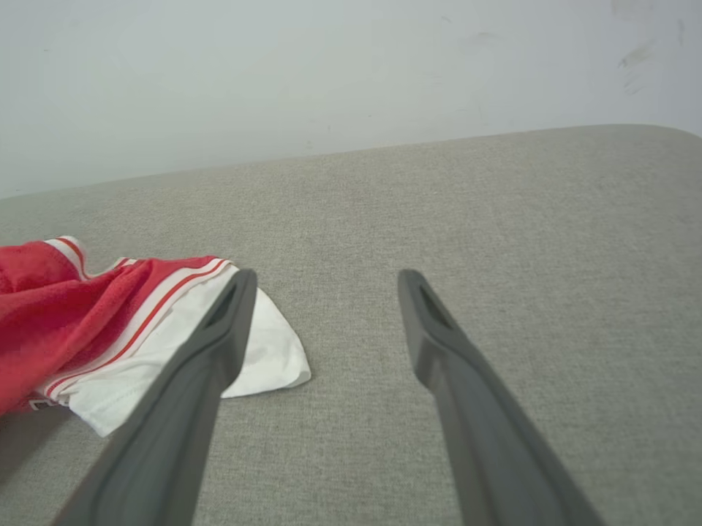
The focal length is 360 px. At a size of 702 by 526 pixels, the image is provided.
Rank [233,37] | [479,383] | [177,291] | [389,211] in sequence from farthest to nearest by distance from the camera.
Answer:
[233,37] > [389,211] > [177,291] > [479,383]

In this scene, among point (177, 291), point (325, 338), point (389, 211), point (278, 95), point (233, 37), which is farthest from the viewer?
point (278, 95)

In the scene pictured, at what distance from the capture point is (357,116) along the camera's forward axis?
556mm

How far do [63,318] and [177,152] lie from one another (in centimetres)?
46.6

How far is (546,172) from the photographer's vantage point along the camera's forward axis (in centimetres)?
33.4

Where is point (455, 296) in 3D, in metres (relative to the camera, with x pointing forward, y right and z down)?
(0.239, 0.067, 0.022)

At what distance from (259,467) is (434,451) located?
0.09 metres

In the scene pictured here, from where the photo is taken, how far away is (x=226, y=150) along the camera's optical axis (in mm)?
599

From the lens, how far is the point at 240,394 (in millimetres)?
202

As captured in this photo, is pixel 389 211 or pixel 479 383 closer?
pixel 479 383

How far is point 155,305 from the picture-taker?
0.785 ft

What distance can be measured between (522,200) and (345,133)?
1.134 feet

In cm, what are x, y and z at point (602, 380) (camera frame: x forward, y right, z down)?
(19.4, 13.2, 6.2)

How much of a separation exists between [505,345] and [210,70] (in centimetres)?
54.1

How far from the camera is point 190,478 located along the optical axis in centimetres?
6.1

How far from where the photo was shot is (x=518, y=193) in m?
0.32

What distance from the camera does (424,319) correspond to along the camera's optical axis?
0.291 feet

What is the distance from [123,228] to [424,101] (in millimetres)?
445

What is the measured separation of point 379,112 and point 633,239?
1.290 feet

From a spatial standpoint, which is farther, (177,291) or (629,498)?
(177,291)

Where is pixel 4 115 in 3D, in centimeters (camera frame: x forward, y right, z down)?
(55.8, -61.3, -26.3)

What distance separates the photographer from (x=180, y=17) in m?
0.47
